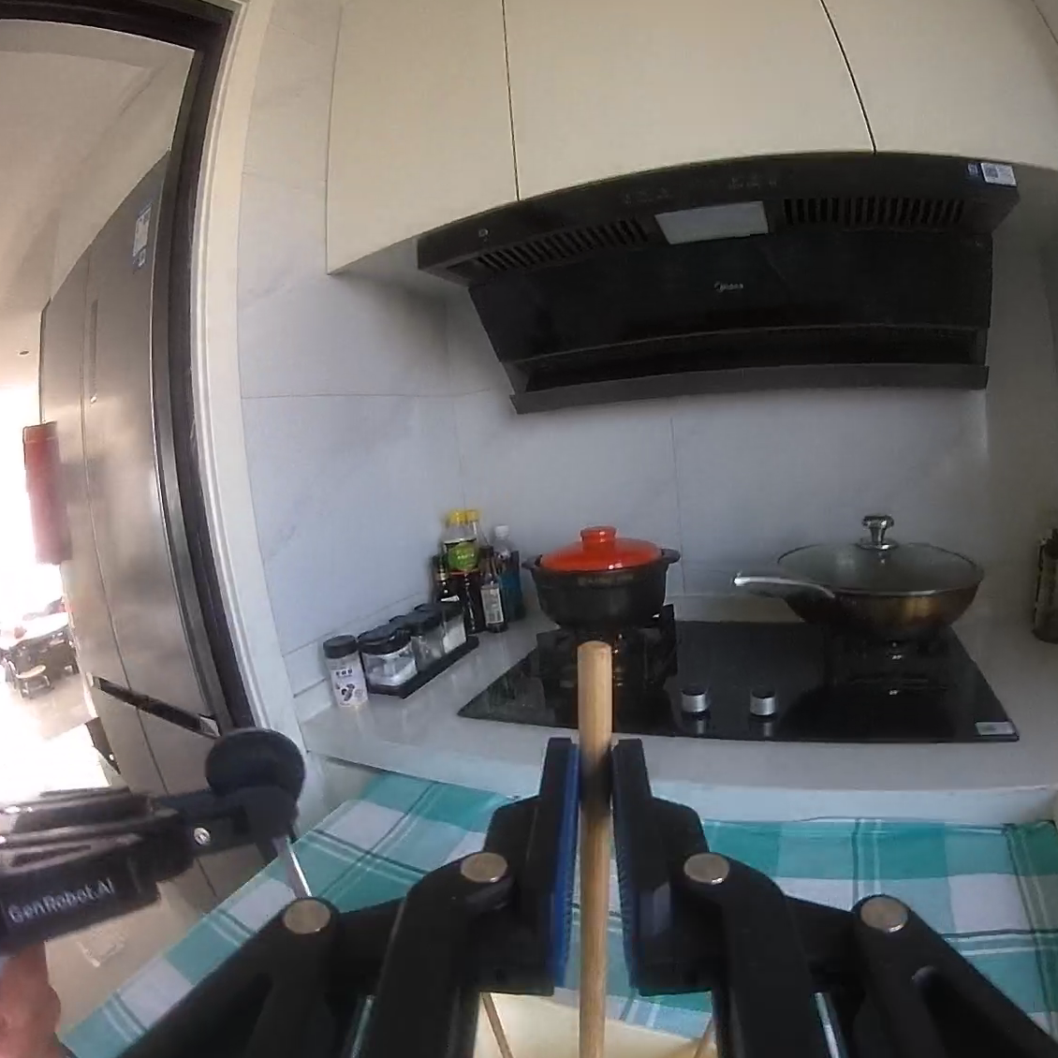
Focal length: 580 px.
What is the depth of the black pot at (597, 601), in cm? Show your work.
Real size ~ 19.6 cm
Edge pixels: (538, 596), (665, 588)
Size in pixels = sqrt((665 - 538)**2 + (596 - 588)**2) = 127 px
Distance = focal length * real size / size in pixels = 580 * 19.6 / 127 = 89.5 cm
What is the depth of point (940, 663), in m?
0.680
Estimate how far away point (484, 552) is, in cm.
115.4
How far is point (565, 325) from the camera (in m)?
0.913
